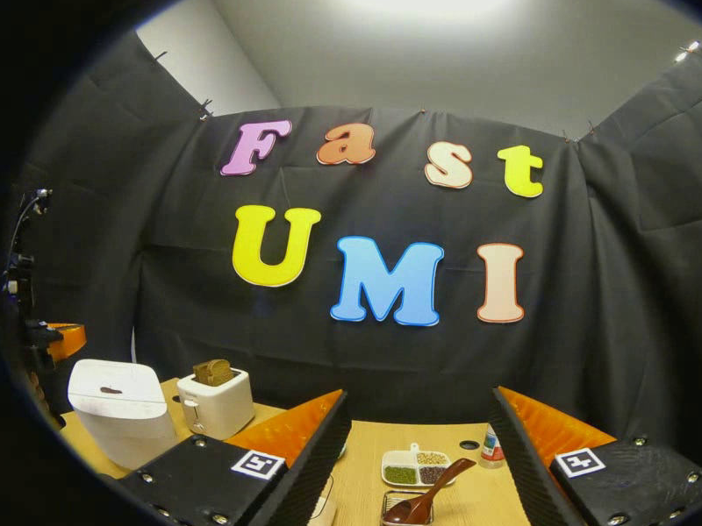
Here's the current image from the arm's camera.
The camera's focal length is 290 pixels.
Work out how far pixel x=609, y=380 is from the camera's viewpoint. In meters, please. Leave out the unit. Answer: 0.480
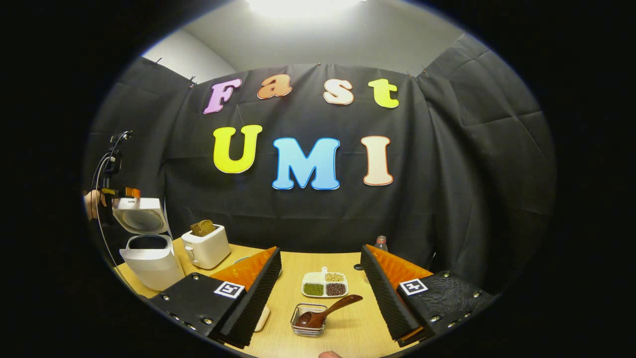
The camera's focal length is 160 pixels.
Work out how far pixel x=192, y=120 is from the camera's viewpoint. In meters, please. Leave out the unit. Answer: 0.749
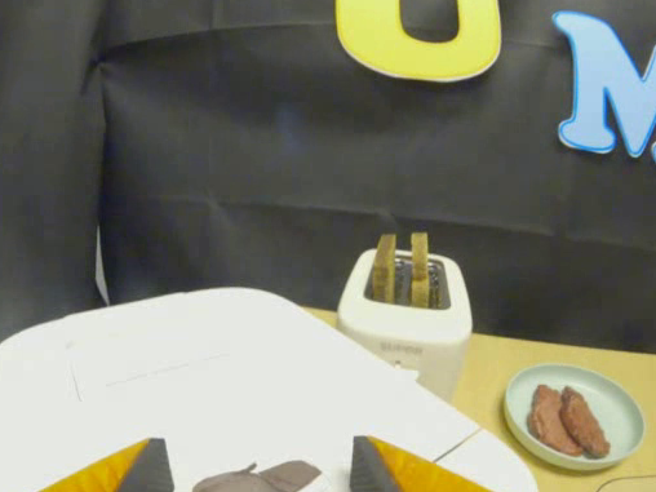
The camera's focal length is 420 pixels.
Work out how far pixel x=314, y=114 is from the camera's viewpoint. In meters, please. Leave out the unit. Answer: 0.710
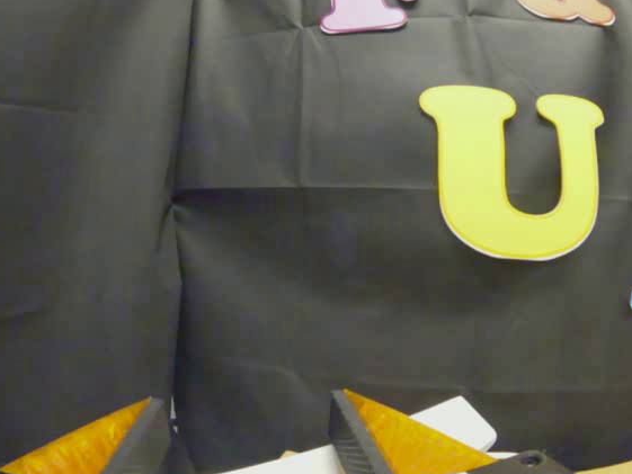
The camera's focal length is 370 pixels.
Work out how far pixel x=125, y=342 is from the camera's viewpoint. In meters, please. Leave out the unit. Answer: 0.644
